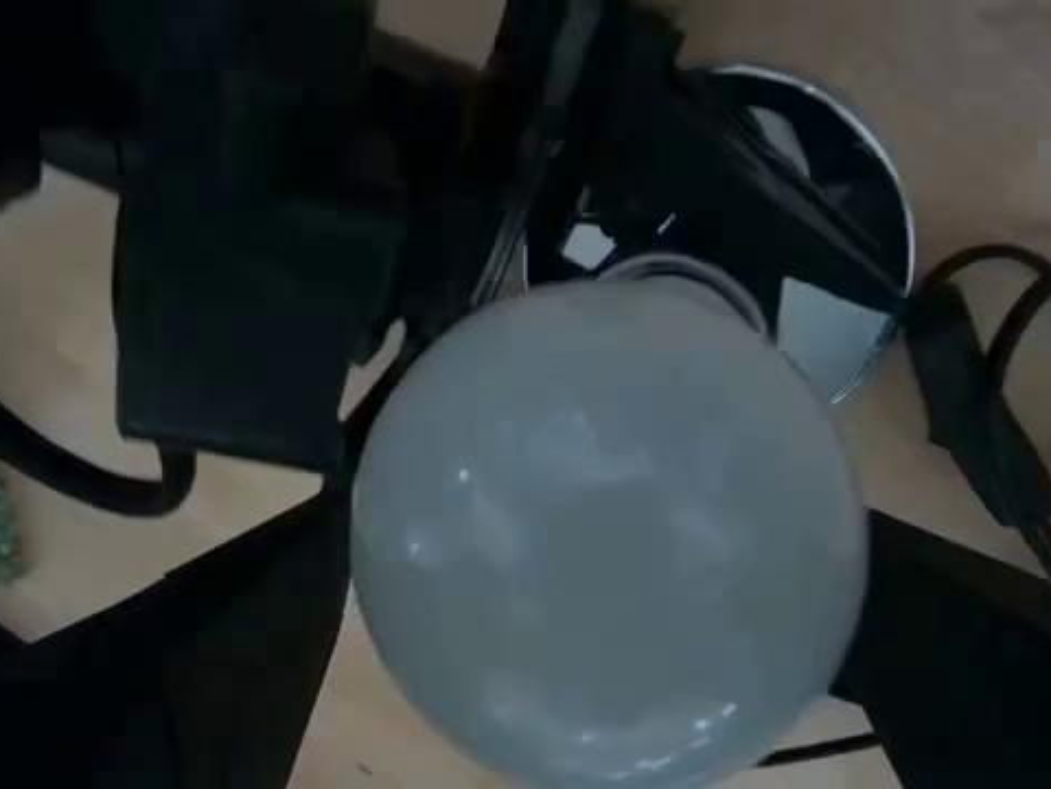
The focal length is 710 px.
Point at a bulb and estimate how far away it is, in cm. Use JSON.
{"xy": [611, 535], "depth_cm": 6.6}
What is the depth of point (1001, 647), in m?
0.066
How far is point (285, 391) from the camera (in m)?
0.109
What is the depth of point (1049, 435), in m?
0.192
